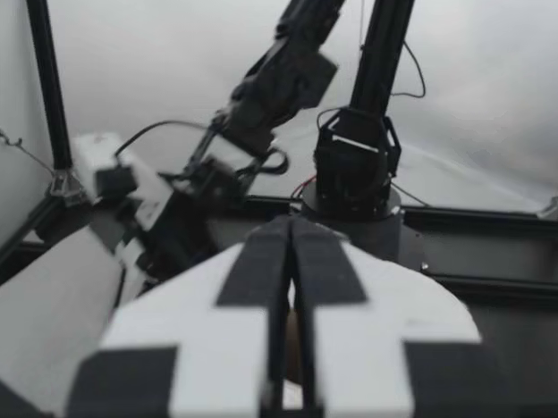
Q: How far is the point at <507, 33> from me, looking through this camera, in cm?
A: About 71.3 cm
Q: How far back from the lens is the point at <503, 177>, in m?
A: About 0.815 m
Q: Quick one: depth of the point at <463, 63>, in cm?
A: About 73.8 cm
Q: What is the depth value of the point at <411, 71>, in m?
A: About 0.752 m
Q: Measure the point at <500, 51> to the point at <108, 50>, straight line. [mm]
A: About 505 mm
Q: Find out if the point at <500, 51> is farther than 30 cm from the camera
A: Yes
